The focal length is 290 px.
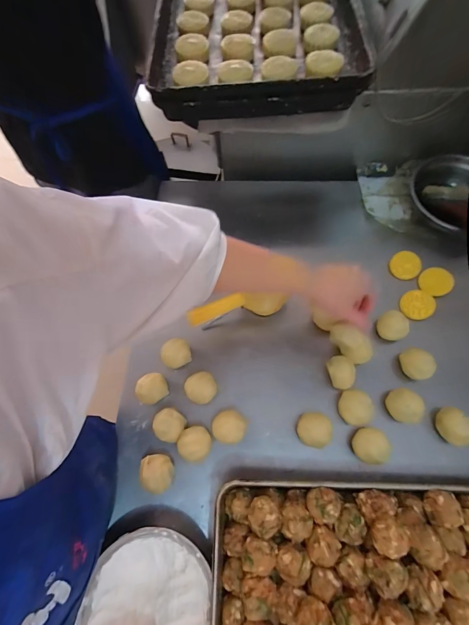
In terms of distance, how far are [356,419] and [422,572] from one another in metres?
0.193

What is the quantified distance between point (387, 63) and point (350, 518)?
77.3cm

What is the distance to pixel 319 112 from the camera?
591 millimetres

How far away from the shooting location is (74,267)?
0.218m

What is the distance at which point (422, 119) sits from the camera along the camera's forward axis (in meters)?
0.611

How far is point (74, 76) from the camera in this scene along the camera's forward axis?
711 millimetres

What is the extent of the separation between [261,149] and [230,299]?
15.99 inches

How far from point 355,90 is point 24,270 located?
61.0 cm

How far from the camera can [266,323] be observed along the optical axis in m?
0.601

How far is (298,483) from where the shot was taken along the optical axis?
1.357ft

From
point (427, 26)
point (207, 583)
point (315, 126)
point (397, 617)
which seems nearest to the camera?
point (397, 617)

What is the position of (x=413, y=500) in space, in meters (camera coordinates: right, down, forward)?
(0.261, 0.275, 0.419)

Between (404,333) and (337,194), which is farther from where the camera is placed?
(337,194)

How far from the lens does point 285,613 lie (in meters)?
0.357

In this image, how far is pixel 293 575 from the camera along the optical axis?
14.44 inches

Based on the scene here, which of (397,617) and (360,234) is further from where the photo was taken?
(360,234)

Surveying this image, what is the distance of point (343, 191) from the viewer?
75.4cm

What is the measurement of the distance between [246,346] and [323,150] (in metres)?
0.507

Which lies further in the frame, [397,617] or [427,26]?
[427,26]

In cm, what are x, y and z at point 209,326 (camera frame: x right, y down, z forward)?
(-5.1, 2.8, 58.4)

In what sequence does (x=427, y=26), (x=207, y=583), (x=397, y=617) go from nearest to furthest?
(x=397, y=617), (x=207, y=583), (x=427, y=26)

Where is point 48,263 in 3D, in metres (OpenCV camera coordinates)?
(-0.130, -0.034, 0.201)

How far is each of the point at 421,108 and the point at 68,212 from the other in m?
0.721
